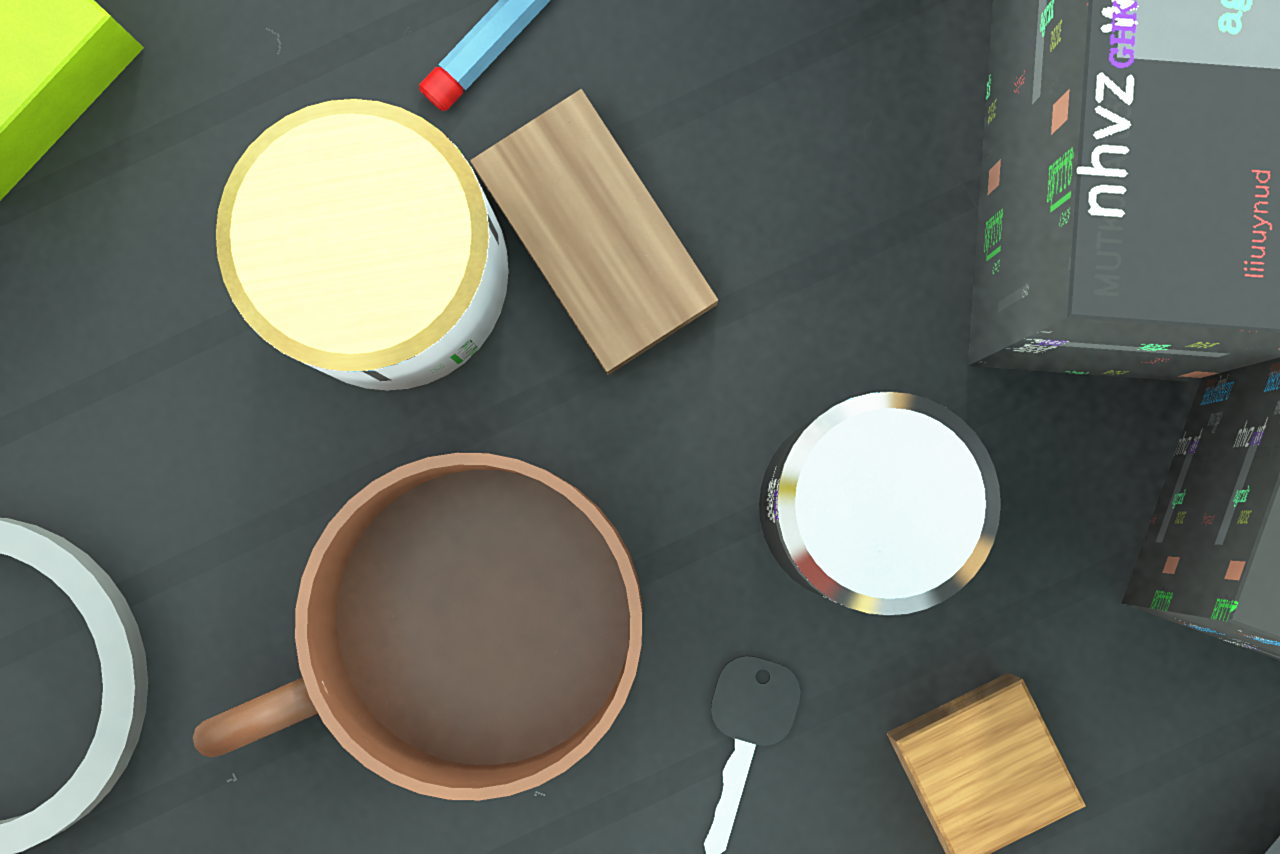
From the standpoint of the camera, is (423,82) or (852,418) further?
(423,82)

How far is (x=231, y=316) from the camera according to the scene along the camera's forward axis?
91.8cm

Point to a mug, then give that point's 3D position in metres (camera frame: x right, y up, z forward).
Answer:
(458,630), at (-0.050, -0.056, 0.911)

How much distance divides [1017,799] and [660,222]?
0.18 metres

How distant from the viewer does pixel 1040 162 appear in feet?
2.53

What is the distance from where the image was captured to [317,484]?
91.6 centimetres

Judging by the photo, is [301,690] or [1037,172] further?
[301,690]

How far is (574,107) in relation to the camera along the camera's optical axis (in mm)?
898

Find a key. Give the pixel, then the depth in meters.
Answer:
(749, 727), 0.911 meters

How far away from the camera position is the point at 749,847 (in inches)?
35.95

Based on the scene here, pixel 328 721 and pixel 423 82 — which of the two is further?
pixel 423 82

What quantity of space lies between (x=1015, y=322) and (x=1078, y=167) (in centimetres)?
10.4

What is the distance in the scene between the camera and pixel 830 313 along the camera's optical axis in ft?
3.01

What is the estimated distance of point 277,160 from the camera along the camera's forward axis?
79.6 centimetres

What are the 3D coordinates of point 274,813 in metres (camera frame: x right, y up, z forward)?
(-0.101, -0.107, 0.914)

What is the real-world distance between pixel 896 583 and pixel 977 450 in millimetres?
37

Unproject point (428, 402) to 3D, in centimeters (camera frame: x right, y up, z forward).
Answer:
(-5.9, 0.7, 91.7)

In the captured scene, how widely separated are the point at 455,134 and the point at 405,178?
0.12 metres

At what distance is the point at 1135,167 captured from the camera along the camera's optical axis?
2.297 feet
